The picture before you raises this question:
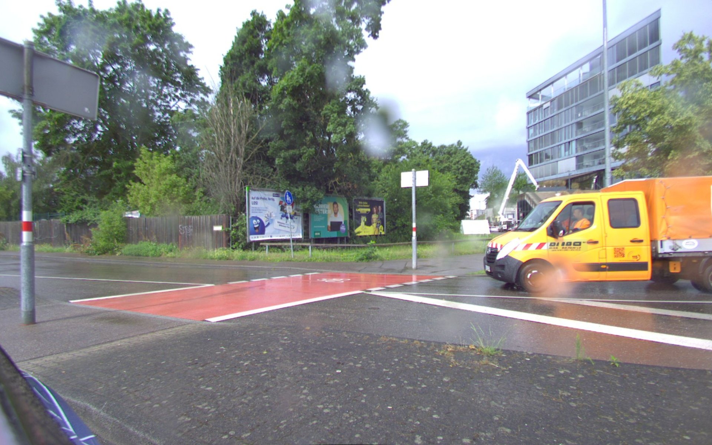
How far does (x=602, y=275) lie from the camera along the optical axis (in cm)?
798

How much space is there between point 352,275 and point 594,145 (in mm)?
69405

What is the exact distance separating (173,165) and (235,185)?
721cm

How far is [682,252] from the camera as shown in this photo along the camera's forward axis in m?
7.78

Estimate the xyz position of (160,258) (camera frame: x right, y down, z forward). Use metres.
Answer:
(-9.58, 1.83, 18.69)

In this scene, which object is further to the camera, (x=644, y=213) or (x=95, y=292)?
(x=95, y=292)

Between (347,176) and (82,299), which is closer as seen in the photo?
(82,299)

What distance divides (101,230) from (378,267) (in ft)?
52.1

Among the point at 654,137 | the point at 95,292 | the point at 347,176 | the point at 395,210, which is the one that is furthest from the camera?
the point at 395,210

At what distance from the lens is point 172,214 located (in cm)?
2111

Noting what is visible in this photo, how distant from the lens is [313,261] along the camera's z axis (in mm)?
15411

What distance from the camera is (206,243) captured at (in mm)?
18340

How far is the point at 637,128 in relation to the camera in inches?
649

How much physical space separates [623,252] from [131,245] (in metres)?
22.0

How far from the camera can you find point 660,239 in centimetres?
785

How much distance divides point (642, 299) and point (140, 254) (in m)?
20.6

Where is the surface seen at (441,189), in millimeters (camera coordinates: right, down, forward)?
(7221, -2445, 29446)

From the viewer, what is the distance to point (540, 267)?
27.5 ft

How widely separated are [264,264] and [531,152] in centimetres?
7701

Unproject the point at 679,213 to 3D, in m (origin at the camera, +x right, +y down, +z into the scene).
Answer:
(6.98, -0.17, 7.85)

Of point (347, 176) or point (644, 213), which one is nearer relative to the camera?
point (644, 213)

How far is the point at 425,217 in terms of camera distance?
87.9ft

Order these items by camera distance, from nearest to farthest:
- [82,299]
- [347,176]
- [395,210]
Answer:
1. [82,299]
2. [347,176]
3. [395,210]
